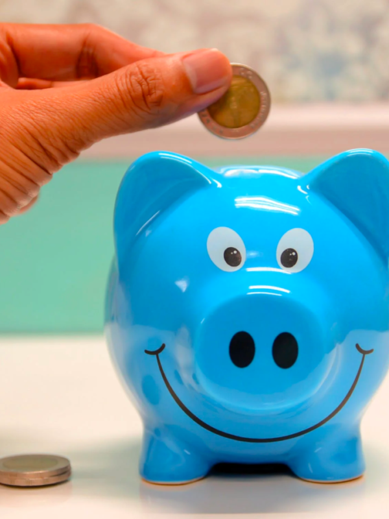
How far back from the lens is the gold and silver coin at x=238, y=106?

~399 mm

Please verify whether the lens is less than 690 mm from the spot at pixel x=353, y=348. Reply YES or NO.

YES

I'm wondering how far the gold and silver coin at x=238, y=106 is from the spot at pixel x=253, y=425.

~117 mm

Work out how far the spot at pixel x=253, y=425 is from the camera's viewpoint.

~353 mm

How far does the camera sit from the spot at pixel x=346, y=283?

~349 mm

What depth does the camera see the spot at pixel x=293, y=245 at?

~346 mm

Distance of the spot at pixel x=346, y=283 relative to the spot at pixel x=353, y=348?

~21 mm

